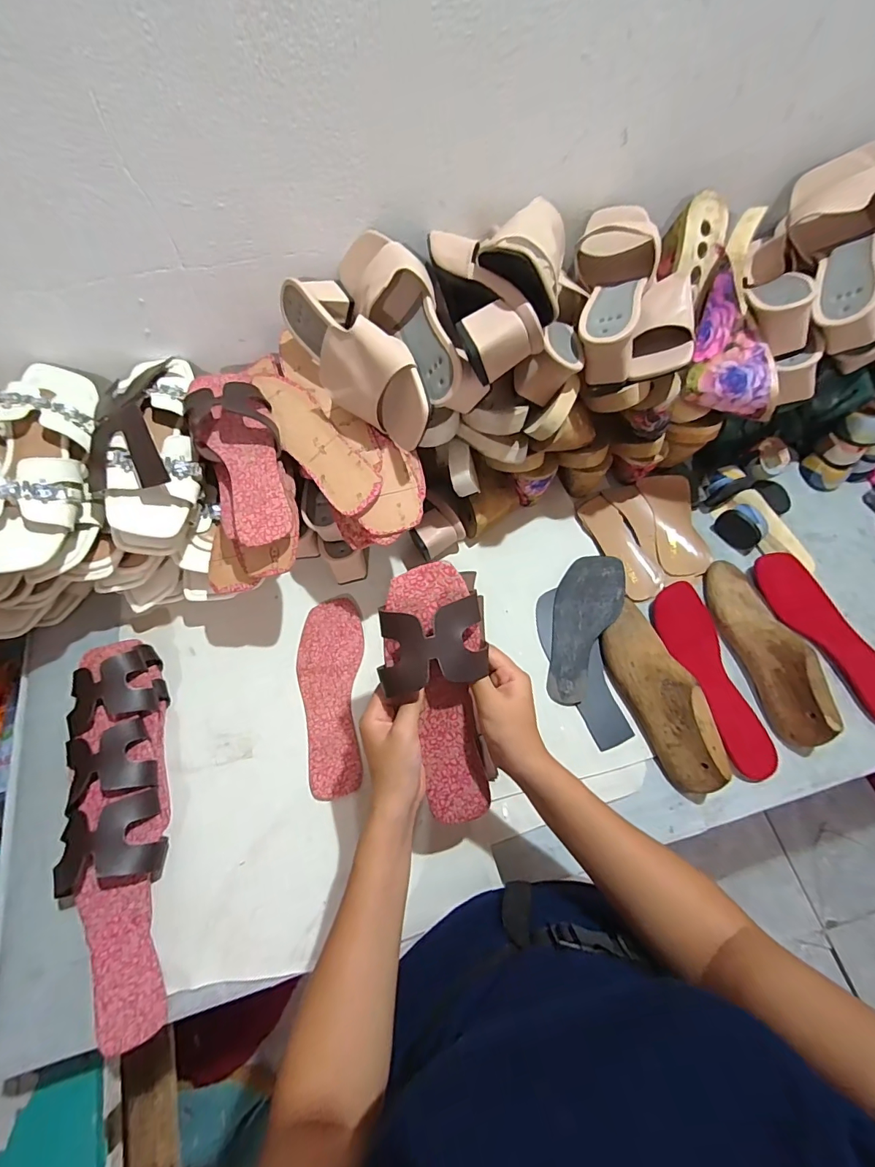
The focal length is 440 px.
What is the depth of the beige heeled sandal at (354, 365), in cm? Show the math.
Edge pixels: (281, 294), (427, 425)
Real size ≈ 20.6 cm
Apparent size = √((427 - 281)² + (425 - 294)²) = 196 px
Depth = focal length × real size / apparent size = 440 × 20.6 / 196 = 46.2 cm
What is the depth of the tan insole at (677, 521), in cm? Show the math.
Edge pixels: (658, 475), (691, 579)
Real size ≈ 15.6 cm
Apparent size = √((691 - 658)² + (579 - 475)²) = 109 px
Depth = focal length × real size / apparent size = 440 × 15.6 / 109 = 63.0 cm
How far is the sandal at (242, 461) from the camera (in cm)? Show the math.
Edge pixels: (219, 375), (268, 545)
Real size ≈ 19.5 cm
Apparent size = √((268 - 219)² + (545 - 375)²) = 177 px
Depth = focal length × real size / apparent size = 440 × 19.5 / 177 = 48.5 cm
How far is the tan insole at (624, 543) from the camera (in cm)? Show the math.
Edge pixels: (589, 500), (653, 599)
Real size ≈ 16.7 cm
Apparent size = √((653 - 589)² + (599 - 500)²) = 118 px
Depth = focal length × real size / apparent size = 440 × 16.7 / 118 = 62.3 cm
